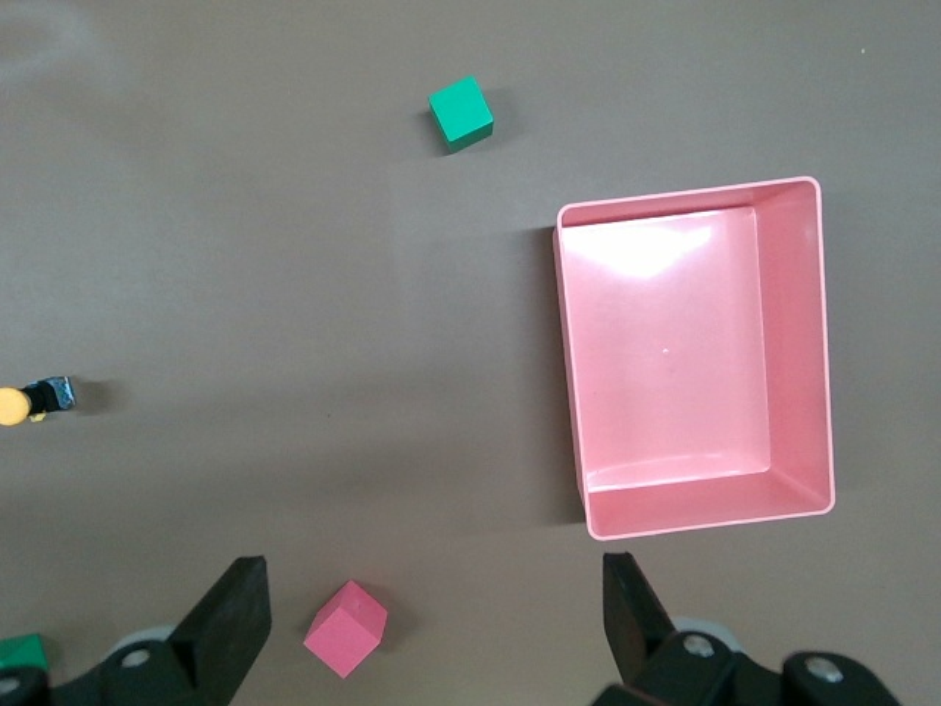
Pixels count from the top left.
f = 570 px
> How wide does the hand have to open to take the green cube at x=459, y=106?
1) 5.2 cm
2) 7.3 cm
1)
